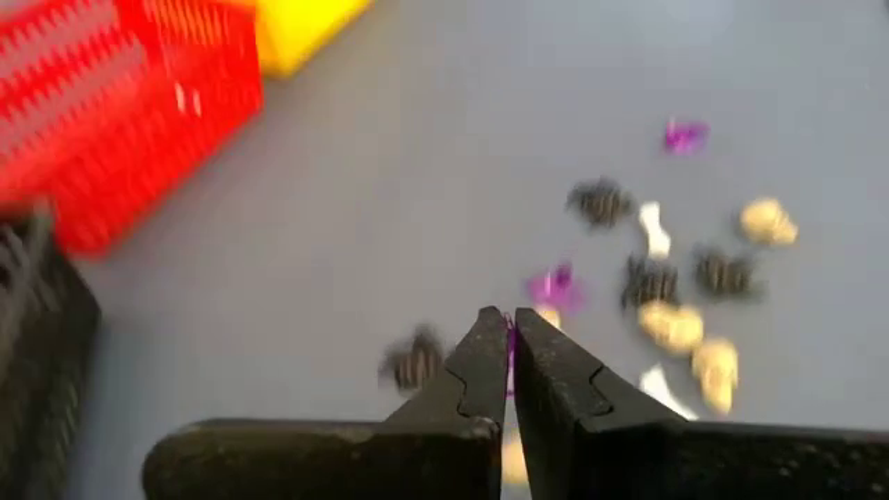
**is the yellow basket at (297, 22) left or right of the small purple trinket at (686, 134) in this picture?**
Left.

**On the image's horizontal axis, does the yellow basket at (297, 22) fall left or right of the skull at (714, 359)?**
Left.

**To reach the skull at (714, 359), which is stationary, would the small purple trinket at (686, 134) move closer to the camera or farther from the camera?**
Closer.

